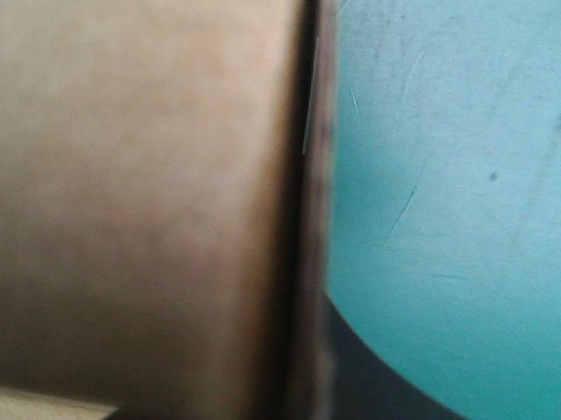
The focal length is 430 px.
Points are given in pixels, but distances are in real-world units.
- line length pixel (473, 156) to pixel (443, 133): 18 mm.
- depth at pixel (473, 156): 207 mm.
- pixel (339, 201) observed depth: 220 mm.
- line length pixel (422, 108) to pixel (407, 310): 104 mm.
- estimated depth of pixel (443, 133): 207 mm.
